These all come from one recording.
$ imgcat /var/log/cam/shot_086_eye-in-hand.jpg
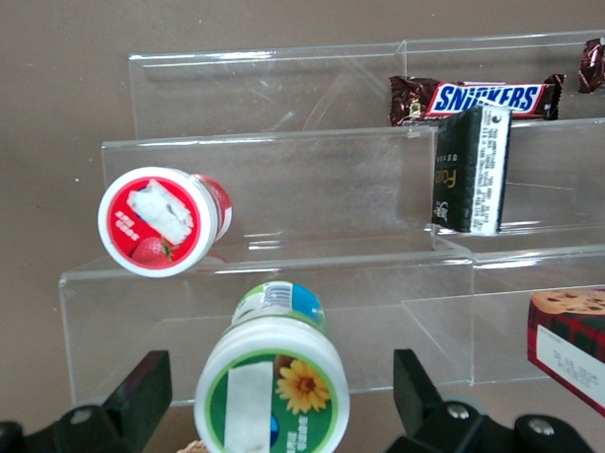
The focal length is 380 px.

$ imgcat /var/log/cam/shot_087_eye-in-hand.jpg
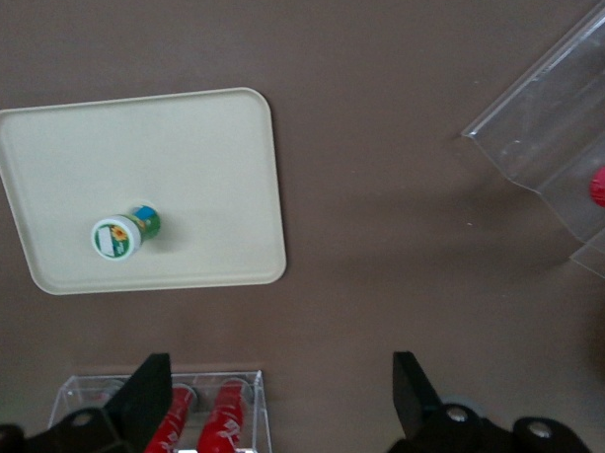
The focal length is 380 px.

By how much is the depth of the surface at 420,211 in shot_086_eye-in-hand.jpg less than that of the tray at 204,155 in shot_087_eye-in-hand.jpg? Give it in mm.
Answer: 213 mm
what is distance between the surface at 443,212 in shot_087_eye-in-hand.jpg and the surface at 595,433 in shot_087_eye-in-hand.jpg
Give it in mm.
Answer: 451 mm
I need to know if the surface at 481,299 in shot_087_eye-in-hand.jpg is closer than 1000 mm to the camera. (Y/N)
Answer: Y
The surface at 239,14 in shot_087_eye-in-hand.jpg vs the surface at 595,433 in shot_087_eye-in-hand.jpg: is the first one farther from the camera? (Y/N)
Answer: N
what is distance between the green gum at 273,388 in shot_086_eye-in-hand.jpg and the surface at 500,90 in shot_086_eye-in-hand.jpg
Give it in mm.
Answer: 294 mm
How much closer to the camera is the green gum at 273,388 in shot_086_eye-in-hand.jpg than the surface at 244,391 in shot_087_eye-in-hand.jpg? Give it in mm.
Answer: 447 mm
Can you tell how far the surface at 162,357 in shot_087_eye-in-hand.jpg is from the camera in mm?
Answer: 140 mm
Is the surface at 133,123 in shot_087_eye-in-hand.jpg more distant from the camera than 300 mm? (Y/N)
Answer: Y
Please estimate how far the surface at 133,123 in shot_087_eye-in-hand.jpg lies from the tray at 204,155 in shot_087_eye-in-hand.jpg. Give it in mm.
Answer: 101 mm
